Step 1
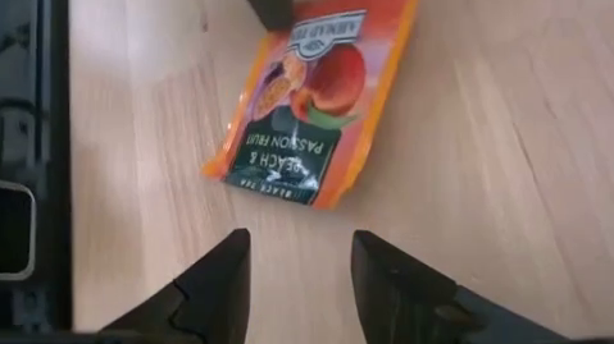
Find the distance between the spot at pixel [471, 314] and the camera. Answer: Depth: 6.5 centimetres.
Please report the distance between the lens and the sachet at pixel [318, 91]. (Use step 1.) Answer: I'd say 14.4 centimetres.
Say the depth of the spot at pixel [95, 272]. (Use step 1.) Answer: 17.7 centimetres or so.
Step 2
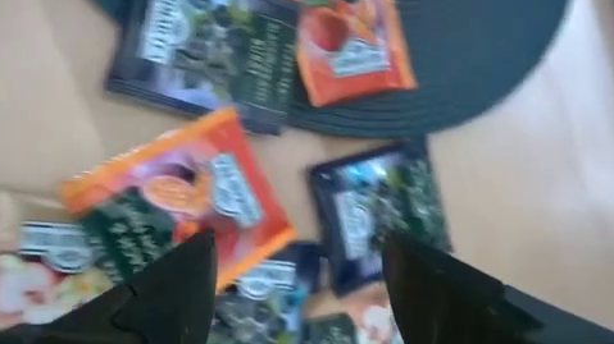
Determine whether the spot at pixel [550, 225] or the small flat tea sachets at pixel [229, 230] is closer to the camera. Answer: The small flat tea sachets at pixel [229, 230] is nearer.
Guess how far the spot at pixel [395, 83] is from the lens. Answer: The camera is 22.0 centimetres from the spot at pixel [395, 83].
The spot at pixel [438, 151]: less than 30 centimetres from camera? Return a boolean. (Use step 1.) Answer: True
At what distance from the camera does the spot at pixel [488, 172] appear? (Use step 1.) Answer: I'd estimate 12.4 centimetres.
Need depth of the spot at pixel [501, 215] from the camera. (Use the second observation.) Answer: 26.3 centimetres, roughly.
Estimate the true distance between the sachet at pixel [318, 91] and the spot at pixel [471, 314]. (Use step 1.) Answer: About 9.6 centimetres, straight-line.
